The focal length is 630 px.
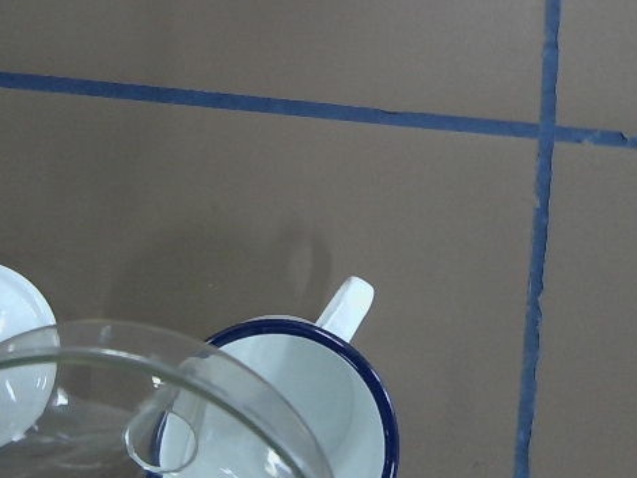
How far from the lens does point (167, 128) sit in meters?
0.383

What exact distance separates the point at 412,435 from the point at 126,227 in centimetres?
21.2

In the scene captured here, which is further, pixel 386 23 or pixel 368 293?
pixel 386 23

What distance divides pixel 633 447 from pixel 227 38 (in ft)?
1.145

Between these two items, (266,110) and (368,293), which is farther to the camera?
(266,110)

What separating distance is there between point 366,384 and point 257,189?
0.497 ft

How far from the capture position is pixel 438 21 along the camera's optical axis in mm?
392

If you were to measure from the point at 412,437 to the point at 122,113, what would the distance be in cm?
26.4

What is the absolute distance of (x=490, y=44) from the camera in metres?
0.393

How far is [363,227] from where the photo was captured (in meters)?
0.386

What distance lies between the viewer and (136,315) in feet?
1.245

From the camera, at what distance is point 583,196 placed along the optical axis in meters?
0.392

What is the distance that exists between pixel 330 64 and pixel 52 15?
0.581 feet

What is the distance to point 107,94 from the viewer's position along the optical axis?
1.254 feet

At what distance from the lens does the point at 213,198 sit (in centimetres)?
38.3

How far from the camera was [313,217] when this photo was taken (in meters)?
0.385

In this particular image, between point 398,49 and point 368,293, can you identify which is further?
point 398,49

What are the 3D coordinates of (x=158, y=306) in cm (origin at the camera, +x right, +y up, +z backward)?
(-9.7, -4.1, -38.0)

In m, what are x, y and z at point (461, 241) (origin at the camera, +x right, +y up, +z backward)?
(0.087, -0.001, -0.389)

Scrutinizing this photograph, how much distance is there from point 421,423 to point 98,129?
265 millimetres

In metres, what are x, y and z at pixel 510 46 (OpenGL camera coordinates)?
(0.119, 0.120, -0.393)
